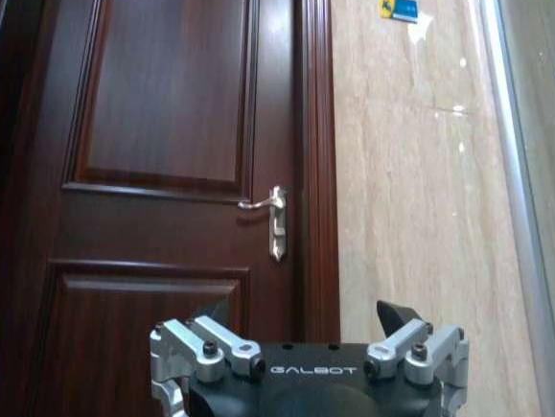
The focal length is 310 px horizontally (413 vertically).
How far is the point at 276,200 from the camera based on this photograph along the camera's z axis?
2.682 ft

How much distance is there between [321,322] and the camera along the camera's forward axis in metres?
0.66

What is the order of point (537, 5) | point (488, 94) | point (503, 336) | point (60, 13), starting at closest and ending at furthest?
1. point (503, 336)
2. point (60, 13)
3. point (488, 94)
4. point (537, 5)

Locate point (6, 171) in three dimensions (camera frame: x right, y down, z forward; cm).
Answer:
(-61.4, -6.4, 72.4)

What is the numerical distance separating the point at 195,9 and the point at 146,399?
78.7 centimetres

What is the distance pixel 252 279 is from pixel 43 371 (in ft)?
1.51

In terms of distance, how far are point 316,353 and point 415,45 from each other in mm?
952

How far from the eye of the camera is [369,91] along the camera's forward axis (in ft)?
2.73

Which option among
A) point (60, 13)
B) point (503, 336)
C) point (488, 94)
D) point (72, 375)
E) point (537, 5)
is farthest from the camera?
point (537, 5)

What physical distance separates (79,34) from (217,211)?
1.689 feet

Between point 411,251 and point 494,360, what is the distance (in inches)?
10.70

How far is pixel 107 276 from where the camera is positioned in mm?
727

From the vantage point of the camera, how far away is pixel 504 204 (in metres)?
0.83

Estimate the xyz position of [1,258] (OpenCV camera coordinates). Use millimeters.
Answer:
(-600, 81, 697)

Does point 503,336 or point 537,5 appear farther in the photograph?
point 537,5

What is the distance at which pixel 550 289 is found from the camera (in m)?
0.76

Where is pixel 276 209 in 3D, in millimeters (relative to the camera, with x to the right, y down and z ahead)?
(-1, 1, 811)

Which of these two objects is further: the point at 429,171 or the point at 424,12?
the point at 424,12

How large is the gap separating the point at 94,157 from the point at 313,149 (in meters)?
0.54

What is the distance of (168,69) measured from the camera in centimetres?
86.1

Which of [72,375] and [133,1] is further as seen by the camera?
[133,1]

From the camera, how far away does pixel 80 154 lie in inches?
30.38

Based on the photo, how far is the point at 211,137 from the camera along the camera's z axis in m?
0.84
